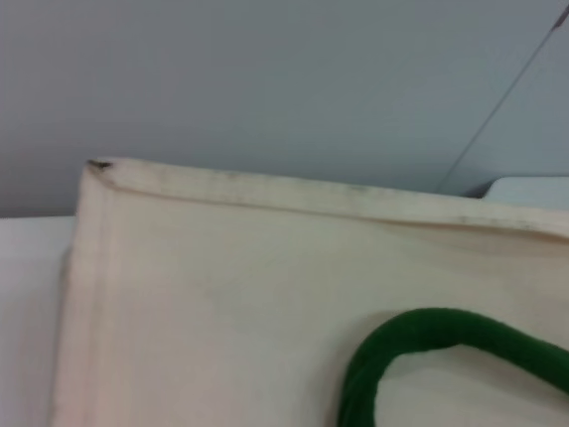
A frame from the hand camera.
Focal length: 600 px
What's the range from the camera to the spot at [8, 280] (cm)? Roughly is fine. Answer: 22 centimeters
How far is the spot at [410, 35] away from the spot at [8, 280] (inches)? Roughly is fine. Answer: 8 inches
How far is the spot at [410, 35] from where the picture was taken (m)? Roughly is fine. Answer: 0.28 meters
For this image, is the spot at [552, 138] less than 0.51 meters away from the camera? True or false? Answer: true
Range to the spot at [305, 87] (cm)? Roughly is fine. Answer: 28 centimeters
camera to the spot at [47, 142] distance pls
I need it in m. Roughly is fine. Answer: 0.26 meters
